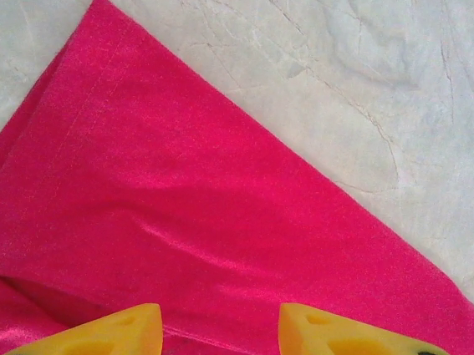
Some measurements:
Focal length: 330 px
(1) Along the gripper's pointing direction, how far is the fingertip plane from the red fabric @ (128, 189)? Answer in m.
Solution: Approximately 0.065m
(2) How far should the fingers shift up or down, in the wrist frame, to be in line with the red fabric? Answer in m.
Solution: 0.011m up
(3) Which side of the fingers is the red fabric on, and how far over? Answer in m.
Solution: 0.040m left
